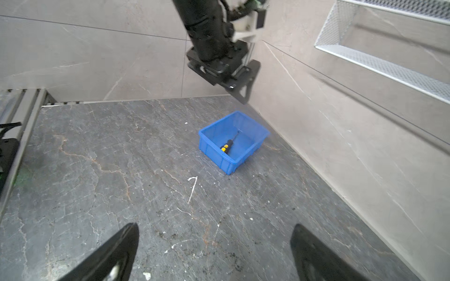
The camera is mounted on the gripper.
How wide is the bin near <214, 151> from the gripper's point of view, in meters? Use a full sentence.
For the bin near <214, 151>, the width is 0.137 meters.
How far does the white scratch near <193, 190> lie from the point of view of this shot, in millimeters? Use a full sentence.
In camera coordinates, the white scratch near <193, 190> has a depth of 364 millimeters.
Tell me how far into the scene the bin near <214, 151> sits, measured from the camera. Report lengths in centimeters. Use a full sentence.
From where the picture was taken, the bin near <214, 151> is about 40.7 centimeters away.
